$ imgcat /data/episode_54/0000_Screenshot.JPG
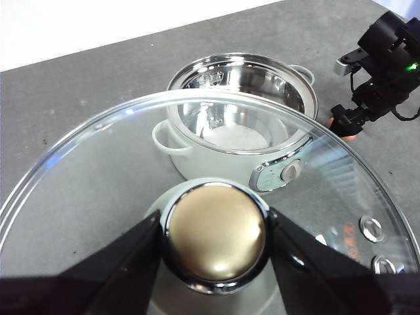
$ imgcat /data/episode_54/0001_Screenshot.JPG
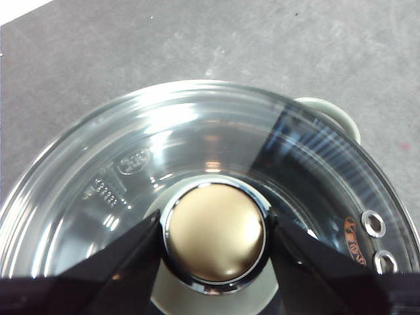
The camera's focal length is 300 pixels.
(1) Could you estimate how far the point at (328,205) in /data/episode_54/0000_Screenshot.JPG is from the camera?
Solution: 50.2 centimeters
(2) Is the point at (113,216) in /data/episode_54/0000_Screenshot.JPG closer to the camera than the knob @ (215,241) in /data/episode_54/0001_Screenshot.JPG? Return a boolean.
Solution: false
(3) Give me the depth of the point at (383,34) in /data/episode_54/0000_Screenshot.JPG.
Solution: 40.2 centimeters
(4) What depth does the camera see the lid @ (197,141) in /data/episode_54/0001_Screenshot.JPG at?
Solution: 23.5 centimeters
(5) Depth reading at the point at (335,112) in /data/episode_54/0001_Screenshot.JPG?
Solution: 24.6 centimeters
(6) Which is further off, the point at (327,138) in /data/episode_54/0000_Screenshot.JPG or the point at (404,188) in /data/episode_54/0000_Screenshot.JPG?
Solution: the point at (404,188) in /data/episode_54/0000_Screenshot.JPG
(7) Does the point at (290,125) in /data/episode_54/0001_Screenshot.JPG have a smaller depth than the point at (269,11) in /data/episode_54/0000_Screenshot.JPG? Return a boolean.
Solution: true
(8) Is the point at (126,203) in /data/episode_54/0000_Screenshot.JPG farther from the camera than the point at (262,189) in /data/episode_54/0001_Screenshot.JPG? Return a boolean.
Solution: true
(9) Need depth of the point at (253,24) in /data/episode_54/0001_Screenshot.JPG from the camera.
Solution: 46.5 centimeters
